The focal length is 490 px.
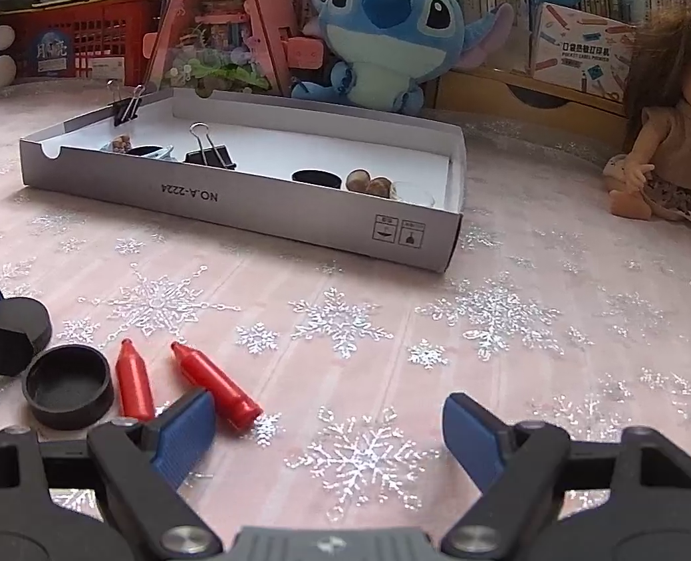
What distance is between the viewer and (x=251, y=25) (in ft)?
1.55

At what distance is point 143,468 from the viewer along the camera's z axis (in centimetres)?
7.3

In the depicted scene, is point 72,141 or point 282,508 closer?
point 282,508

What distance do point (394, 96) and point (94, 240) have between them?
1.062ft

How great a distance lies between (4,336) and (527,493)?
170 mm

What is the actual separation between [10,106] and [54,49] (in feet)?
0.49

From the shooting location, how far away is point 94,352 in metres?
0.16

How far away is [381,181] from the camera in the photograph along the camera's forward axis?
0.32 metres

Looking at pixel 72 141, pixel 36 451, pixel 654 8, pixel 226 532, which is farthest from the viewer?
pixel 654 8

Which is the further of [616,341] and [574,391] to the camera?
[616,341]

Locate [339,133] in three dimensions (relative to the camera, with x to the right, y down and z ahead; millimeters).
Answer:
(-5, -140, 461)

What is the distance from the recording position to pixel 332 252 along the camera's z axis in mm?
272

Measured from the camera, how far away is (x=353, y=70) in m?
0.47

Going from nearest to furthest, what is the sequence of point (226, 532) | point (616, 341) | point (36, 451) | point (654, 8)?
point (36, 451), point (226, 532), point (616, 341), point (654, 8)

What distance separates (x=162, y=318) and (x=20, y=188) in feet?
0.67

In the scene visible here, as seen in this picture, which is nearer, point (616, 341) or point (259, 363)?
point (259, 363)

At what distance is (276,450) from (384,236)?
0.14 metres

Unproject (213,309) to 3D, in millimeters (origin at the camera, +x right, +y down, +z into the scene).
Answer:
(-58, 13, 214)

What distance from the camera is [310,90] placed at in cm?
46.2

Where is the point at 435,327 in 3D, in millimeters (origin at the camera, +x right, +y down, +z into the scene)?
(42, 21, 225)

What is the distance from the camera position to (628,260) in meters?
0.31

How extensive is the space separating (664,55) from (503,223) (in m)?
0.27

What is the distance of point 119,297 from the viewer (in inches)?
8.33
